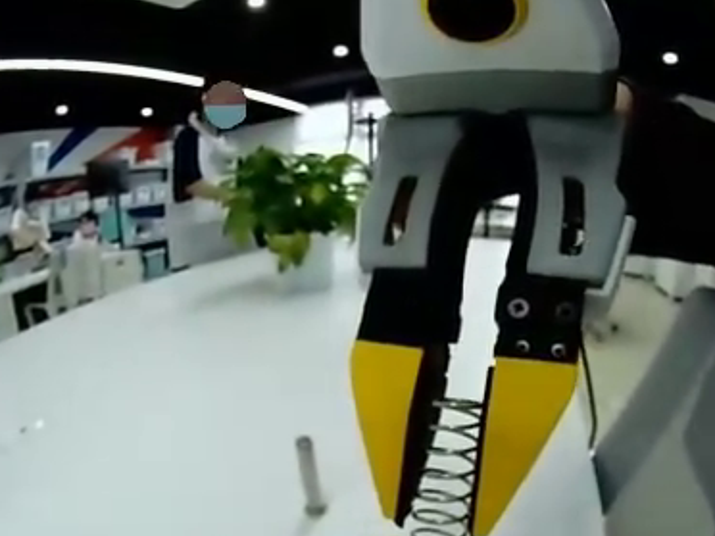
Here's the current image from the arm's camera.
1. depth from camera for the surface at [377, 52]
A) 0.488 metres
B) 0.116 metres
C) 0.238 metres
B
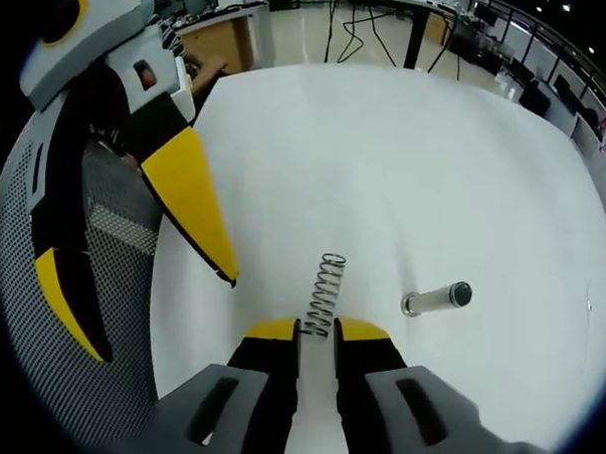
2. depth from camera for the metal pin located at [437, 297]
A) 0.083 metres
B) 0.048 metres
A
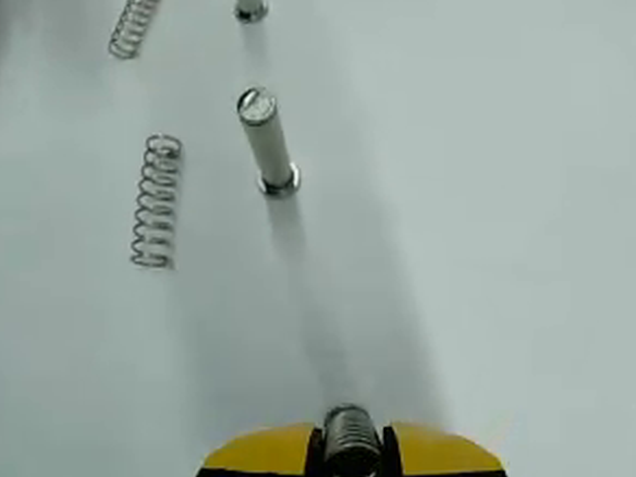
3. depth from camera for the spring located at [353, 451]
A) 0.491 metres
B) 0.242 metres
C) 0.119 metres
C
